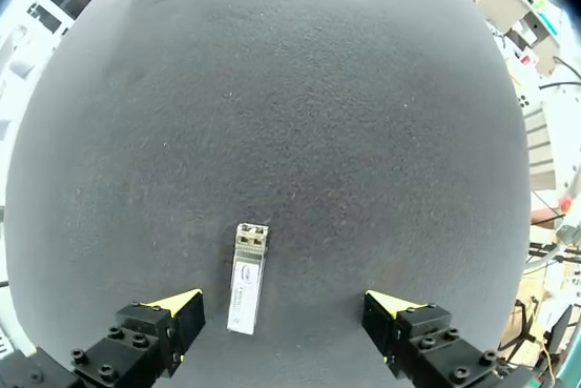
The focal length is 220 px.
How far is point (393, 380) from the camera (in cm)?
9.7
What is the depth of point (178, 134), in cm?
11.0
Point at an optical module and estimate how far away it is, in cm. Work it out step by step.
Pixel: (243, 292)
Opposite edges: (231, 277), (262, 280)
Size in pixels = √((262 - 231)² + (280 - 277)²) = 31 px
Real size ≈ 1.4 cm
Distance = focal length × real size / size in pixels = 220 × 1.4 / 31 = 9.9 cm
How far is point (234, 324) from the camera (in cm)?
10.0
